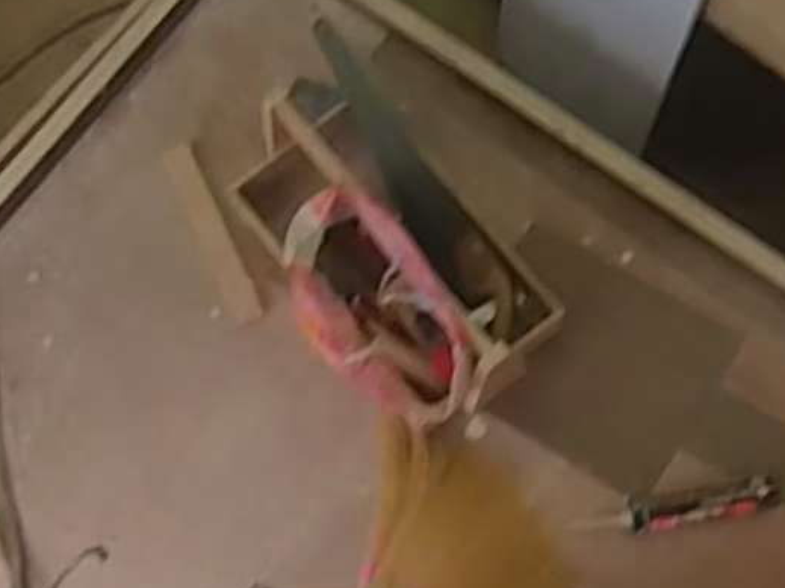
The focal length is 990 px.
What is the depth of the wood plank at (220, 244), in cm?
157.3
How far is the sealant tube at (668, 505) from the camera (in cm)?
145.6
